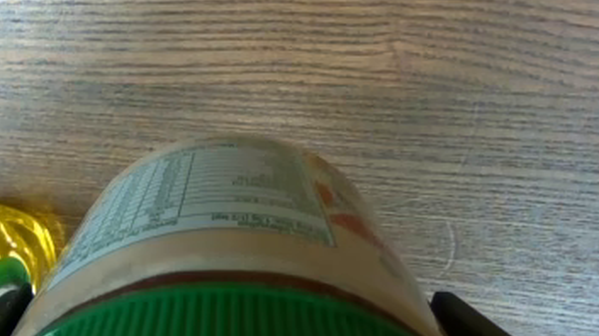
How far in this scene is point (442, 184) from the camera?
0.18m

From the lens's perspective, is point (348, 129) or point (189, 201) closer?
point (189, 201)

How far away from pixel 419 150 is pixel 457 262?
1.64 inches

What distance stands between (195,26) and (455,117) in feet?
0.28

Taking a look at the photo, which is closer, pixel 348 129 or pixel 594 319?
pixel 348 129

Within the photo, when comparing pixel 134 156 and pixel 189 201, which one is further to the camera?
pixel 134 156

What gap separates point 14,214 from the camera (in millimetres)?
186

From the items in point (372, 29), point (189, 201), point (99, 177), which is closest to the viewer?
point (189, 201)

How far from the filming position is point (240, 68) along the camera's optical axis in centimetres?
17.0

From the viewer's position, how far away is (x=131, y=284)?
64 mm

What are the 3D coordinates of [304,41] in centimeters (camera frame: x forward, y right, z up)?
(16.6, 0.1, 3.9)

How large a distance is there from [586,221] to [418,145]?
5.8 centimetres

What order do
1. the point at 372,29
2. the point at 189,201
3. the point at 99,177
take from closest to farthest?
the point at 189,201 → the point at 372,29 → the point at 99,177

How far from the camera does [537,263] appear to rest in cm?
19.2

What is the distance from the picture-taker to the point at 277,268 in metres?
0.07

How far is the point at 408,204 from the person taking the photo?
0.18 m

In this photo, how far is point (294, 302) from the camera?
0.06 metres

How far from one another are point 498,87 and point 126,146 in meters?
0.12

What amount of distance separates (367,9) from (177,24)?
2.28 inches

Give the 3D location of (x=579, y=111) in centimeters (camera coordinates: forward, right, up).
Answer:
(17.2, 8.2, 1.7)

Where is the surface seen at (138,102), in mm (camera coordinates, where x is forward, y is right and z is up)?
(175, -53, 21)

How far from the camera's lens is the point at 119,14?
0.16 meters

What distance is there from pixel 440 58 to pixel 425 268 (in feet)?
0.23
